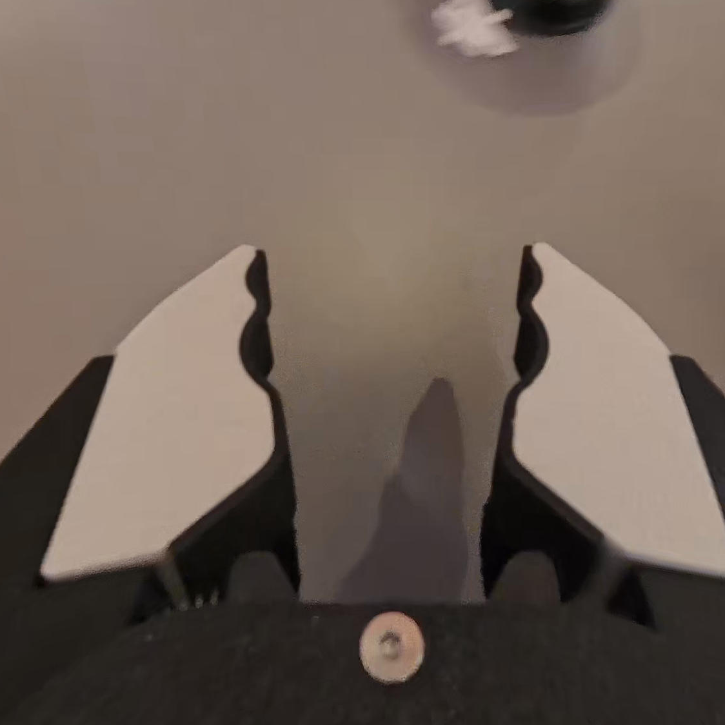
Estimate the camera's range to pixel [319, 71]. Looking through the camera, pixel [319, 71] is about 20.7 cm away.
Estimate the camera's range to pixel [371, 234]. Looking through the camera, pixel [371, 234] is about 20.0 cm away.
Estimate the camera's range to pixel [345, 670]. Looking through the camera, pixel [345, 670] is about 5.3 cm away.
Estimate the camera's range to pixel [449, 300]. Looking through the camera, pixel [449, 300] is about 19.9 cm away.
Estimate the camera's range to pixel [421, 286]. Looking through the camera, pixel [421, 286] is about 19.9 cm away.
Estimate the camera's range to pixel [34, 115]. Looking through the camera, pixel [34, 115] is about 19.1 cm away.
